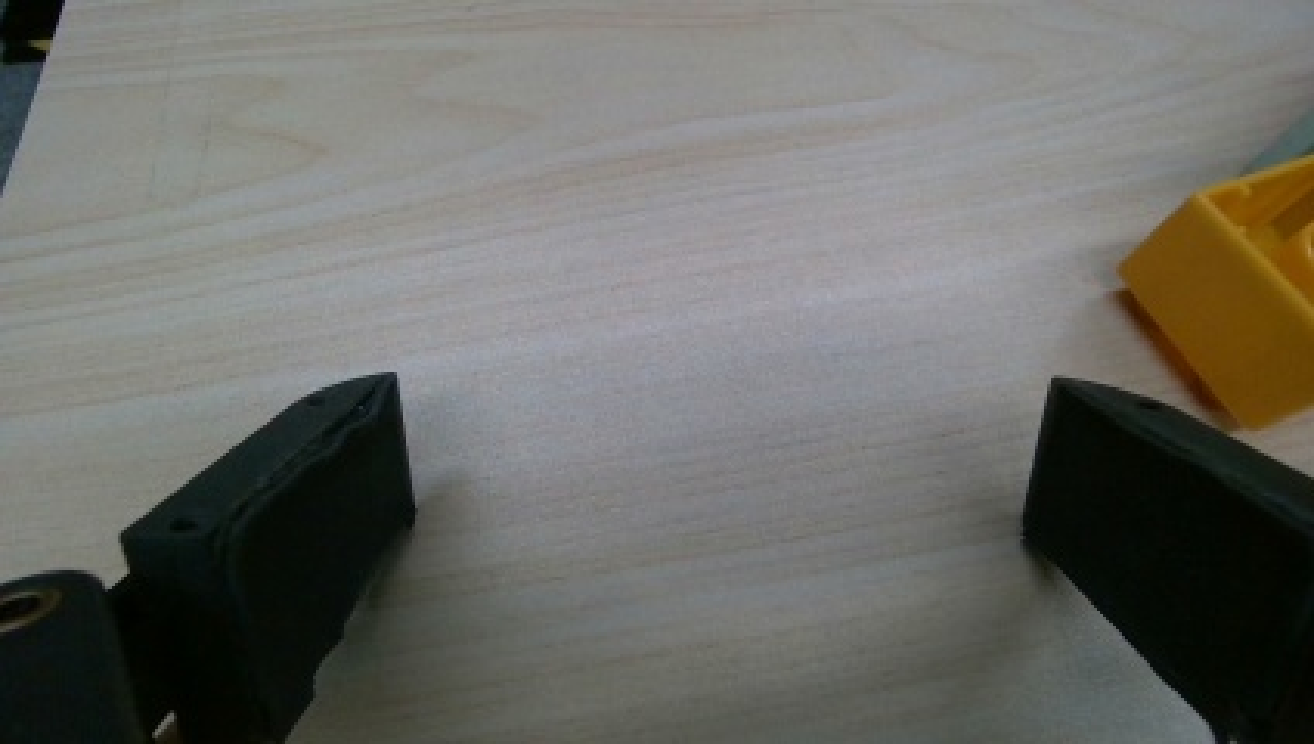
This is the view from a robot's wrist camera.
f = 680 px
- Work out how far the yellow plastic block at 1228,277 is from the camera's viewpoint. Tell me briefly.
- The yellow plastic block at 1228,277 sits 9.4 centimetres from the camera.
